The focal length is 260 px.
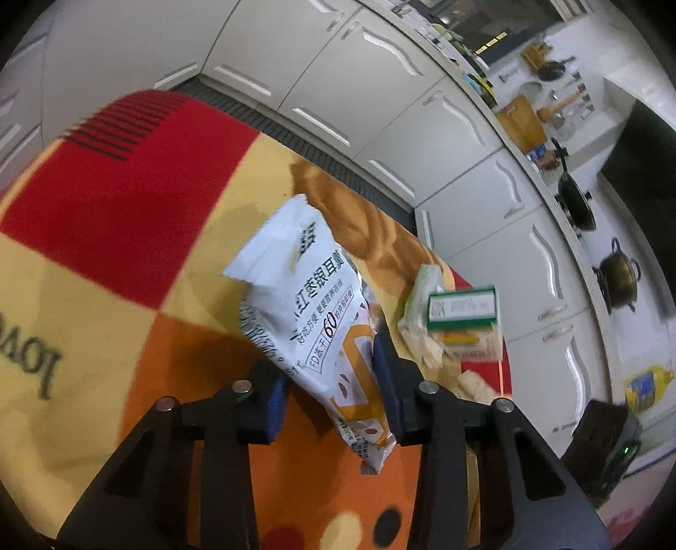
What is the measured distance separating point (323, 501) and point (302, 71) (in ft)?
4.182

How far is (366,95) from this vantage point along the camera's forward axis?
0.942m

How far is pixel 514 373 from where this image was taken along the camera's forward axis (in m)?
0.628

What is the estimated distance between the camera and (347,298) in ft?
0.383

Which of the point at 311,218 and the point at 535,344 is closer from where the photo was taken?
the point at 311,218

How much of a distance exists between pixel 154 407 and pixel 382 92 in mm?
1231

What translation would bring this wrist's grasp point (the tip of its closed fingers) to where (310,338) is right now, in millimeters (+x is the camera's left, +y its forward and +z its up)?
(9, -35, 12)

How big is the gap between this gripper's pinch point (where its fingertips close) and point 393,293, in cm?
9.9

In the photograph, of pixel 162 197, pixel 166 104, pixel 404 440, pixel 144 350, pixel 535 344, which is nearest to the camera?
pixel 404 440

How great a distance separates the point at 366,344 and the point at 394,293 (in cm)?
10.7

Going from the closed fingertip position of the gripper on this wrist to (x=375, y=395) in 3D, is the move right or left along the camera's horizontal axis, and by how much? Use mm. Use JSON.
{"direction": "right", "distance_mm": 19}

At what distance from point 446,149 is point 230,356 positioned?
1.332 m

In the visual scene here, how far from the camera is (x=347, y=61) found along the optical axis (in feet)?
2.660

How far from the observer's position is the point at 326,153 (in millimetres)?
1221

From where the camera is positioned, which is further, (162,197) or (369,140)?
(369,140)

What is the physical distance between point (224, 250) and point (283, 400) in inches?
3.58

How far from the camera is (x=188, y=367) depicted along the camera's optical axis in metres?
0.103

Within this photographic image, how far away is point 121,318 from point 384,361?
12.1 cm

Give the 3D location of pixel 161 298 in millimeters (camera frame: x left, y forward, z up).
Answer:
(85, 107, -10)

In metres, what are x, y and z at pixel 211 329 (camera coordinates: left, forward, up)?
(0.061, 0.118, -0.026)

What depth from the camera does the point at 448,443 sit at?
5.6 centimetres

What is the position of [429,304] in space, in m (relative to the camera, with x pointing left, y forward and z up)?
(-0.068, 0.176, -0.020)

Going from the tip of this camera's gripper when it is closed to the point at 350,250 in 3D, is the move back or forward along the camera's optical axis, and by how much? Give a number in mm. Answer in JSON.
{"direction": "forward", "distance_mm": 73}

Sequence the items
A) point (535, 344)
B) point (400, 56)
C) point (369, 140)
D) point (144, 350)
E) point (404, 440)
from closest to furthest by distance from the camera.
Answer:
point (404, 440) < point (144, 350) < point (535, 344) < point (400, 56) < point (369, 140)

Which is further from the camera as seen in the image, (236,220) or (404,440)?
(236,220)

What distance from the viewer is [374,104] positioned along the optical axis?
38.32 inches

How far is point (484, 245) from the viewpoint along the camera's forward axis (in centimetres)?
93.4
